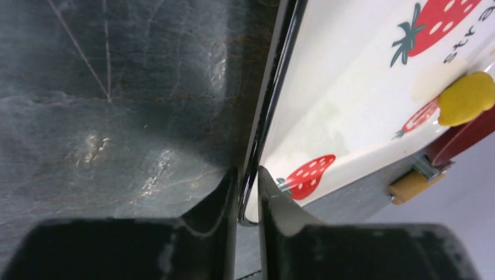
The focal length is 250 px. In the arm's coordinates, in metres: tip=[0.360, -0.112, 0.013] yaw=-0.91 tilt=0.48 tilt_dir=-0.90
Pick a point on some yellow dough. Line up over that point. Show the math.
Yellow dough: at (466, 98)
Where the gripper would land: (248, 172)
Error right in the picture ≈ 0.200 m
Error up in the picture ≈ -0.011 m (as if seen from straight overhead; perspective puts the point's pixel above the landing spot)
Picture right, in the arm's axes = (cos(yaw), sin(yaw)) = (cos(-0.91), sin(-0.91)) = (0.614, -0.790)
Picture up, in the arm's axes = (-sin(yaw), cos(yaw)) = (0.790, 0.614)
Move = error right × picture right + error up × picture up = 0.200 × (0.614, -0.790) + (-0.011) × (0.790, 0.614) = (0.114, -0.165) m
Goal = tip + move = (0.360, -0.112) + (0.114, -0.165) = (0.474, -0.277) m
Distance to move = √(0.114² + (-0.165)²) = 0.201 m
Lined up to begin with (within 0.02 m)? 0.201 ≥ 0.02, so no
